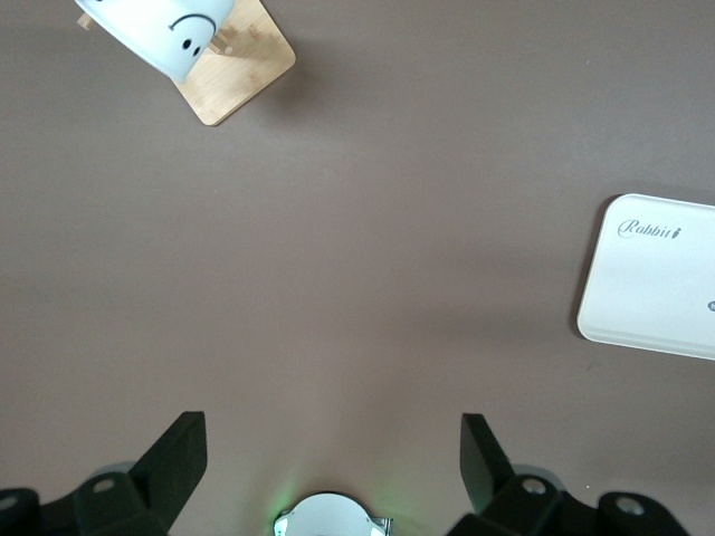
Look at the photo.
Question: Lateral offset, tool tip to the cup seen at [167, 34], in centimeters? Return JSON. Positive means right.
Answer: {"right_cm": -14.1}

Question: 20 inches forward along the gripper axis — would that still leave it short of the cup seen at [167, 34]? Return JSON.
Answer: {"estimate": false}

